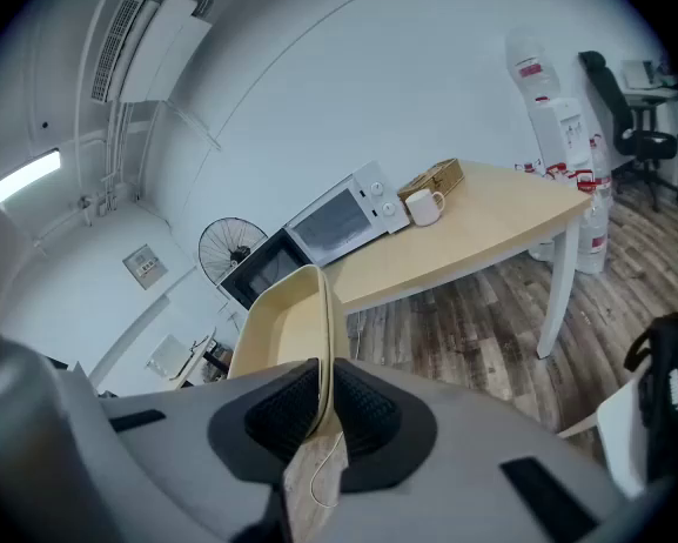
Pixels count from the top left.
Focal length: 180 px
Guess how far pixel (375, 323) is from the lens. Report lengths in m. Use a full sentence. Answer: Pixel (375, 323) has a depth from the camera of 1.543m.
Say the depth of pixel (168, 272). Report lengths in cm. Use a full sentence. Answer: Measured from the camera, pixel (168, 272) is 237.0cm away.
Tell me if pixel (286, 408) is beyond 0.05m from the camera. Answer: yes
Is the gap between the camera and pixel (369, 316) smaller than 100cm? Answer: no
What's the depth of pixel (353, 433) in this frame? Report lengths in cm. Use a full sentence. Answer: From the viewpoint of this photo, pixel (353, 433) is 8.2cm away.
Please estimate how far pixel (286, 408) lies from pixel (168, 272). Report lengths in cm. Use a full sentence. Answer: The distance of pixel (286, 408) from pixel (168, 272) is about 377.0cm.
